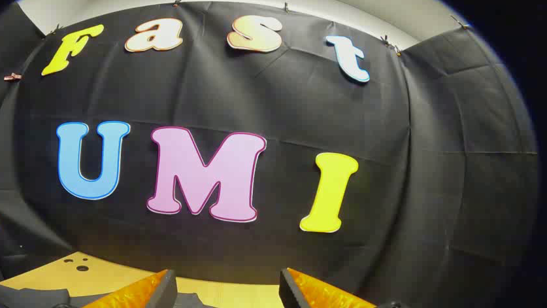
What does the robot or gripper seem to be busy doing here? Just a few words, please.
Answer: No clear task; gripper holding nothing visible
How far does the camera sit from pixel x=142, y=188? Measure in inches. Format: JSON
Answer: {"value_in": 22.0}
whether pixel x=87, y=301 is farther from the viewer than pixel x=64, y=74
Format: JSON
Answer: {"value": false}
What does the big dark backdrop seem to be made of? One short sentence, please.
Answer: It looks like black fabric or a similar thin sheet, with creases and folds.
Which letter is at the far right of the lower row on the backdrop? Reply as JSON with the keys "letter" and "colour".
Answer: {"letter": "I", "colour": "yellow"}
What's the camera's distance to the yellow table seen at x=229, y=295? Measure in inches. Format: JSON
Answer: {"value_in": 22.0}
Distance of pixel x=165, y=79 from camera < 50 in? Format: JSON
Answer: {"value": true}
